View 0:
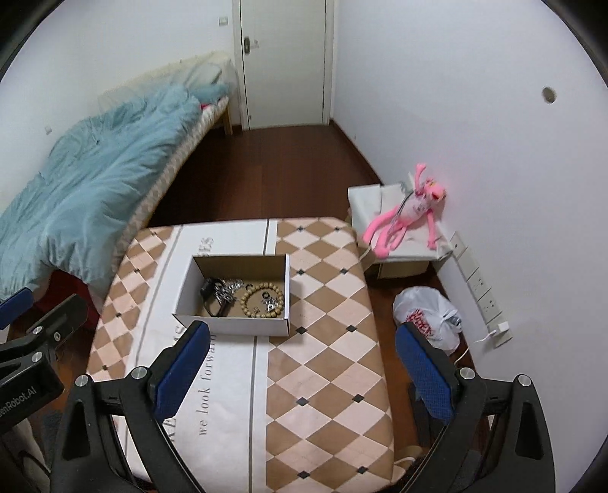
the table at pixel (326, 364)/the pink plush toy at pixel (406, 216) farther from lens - the pink plush toy
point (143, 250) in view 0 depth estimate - 19.3 inches
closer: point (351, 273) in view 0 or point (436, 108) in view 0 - point (351, 273) in view 0
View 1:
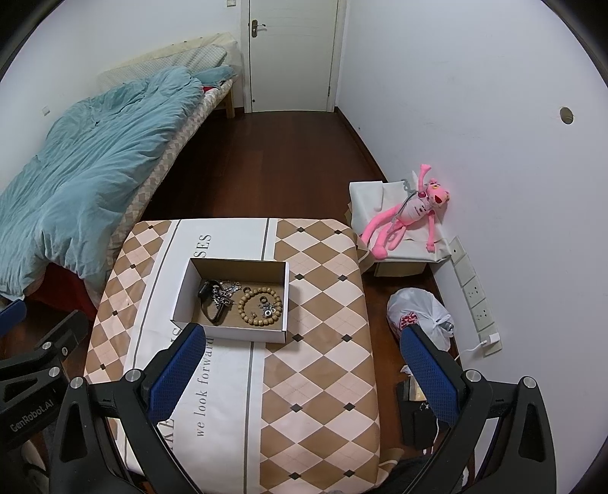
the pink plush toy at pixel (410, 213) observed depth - 33.1 inches
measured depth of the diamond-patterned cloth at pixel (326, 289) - 17.2 inches
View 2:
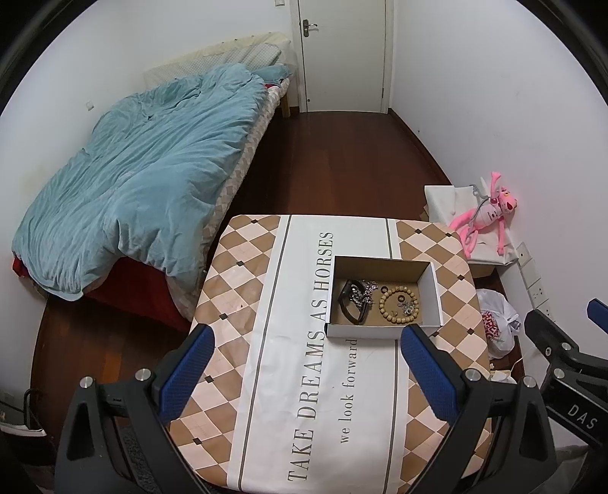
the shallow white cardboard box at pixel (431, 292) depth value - 13.7 inches
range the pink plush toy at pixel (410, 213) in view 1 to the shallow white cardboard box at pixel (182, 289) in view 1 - 32.5 inches
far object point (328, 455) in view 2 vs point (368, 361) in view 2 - point (368, 361) in view 2
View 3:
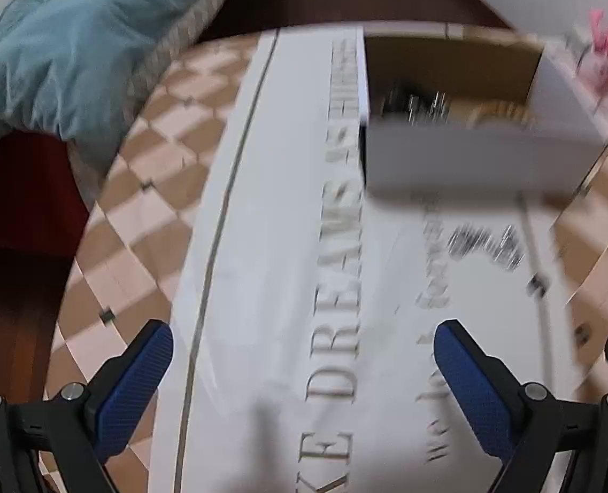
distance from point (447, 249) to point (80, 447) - 8.4 inches
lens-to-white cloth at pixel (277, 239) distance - 8.9 inches
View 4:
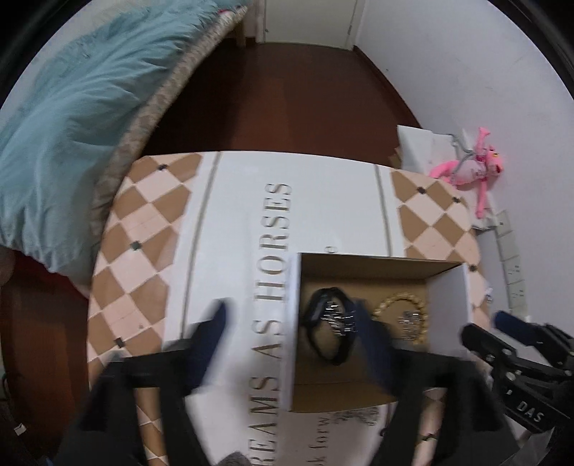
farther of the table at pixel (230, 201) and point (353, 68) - point (353, 68)
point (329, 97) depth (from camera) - 42.1 inches
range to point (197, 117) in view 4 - 36.8 inches
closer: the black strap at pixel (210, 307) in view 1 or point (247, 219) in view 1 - the black strap at pixel (210, 307) in view 1
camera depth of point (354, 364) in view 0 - 13.2 inches
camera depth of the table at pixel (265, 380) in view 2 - 13.2 inches
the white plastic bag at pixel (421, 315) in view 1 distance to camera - 27.5 inches
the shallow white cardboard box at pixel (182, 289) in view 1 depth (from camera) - 13.7 inches
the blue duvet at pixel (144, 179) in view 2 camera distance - 16.6 inches
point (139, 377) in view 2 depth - 2.4 inches
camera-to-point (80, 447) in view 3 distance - 1.8 inches
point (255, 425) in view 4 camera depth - 6.5 inches
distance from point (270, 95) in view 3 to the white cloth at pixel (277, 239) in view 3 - 6.6 inches
